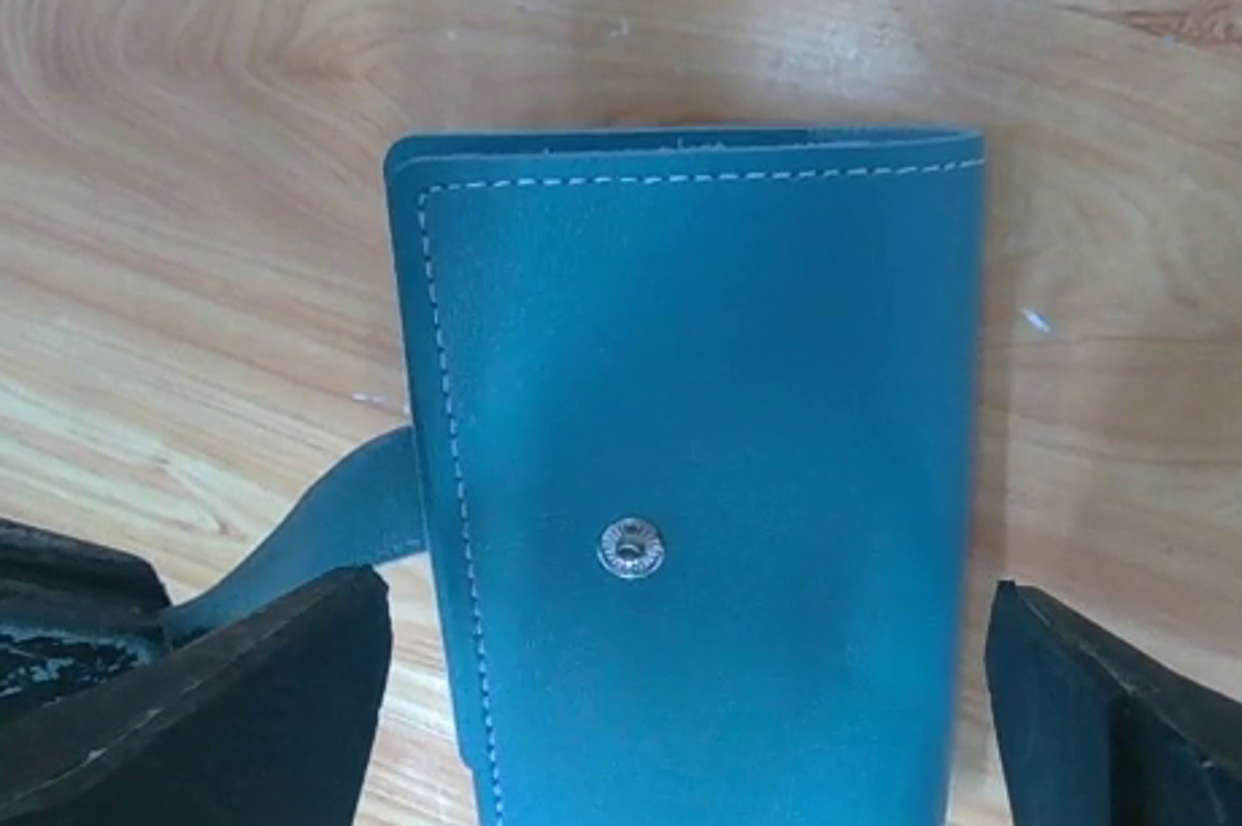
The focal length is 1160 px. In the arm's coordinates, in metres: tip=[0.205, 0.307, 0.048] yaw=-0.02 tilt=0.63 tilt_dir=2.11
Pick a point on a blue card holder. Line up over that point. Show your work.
Blue card holder: at (670, 479)
Spot straight below the gripper: (705, 577)
Error right in the picture ≈ -0.003 m
Error up in the picture ≈ 0.014 m
Picture right, in the arm's axes = (cos(yaw), sin(yaw)) = (cos(-0.02), sin(-0.02)) = (1.000, -0.020)
Picture up, in the arm's axes = (-sin(yaw), cos(yaw)) = (0.020, 1.000)
Move = error right * picture right + error up * picture up = -0.003 * (1.000, -0.020) + 0.014 * (0.020, 1.000) = (-0.003, 0.014) m
Goal = tip + move = (0.205, 0.307) + (-0.003, 0.014) = (0.202, 0.321) m
Distance to move = sqrt((-0.003)^2 + 0.014^2) = 0.014 m
Lined up before moving (within 0.02 m)? 0.014 < 0.02, so yes
